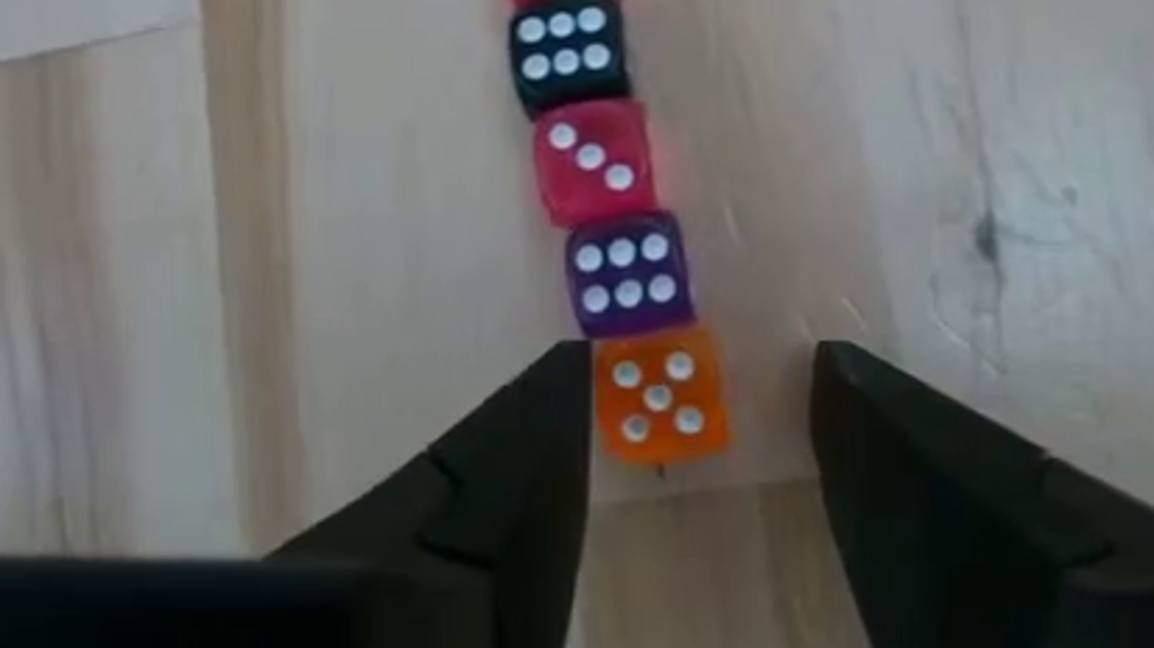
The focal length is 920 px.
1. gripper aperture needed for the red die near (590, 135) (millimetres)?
~13 mm
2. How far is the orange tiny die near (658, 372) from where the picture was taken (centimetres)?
~10.3 cm
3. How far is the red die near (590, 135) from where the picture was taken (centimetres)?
~10.7 cm
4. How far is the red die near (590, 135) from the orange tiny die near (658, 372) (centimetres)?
~2.8 cm
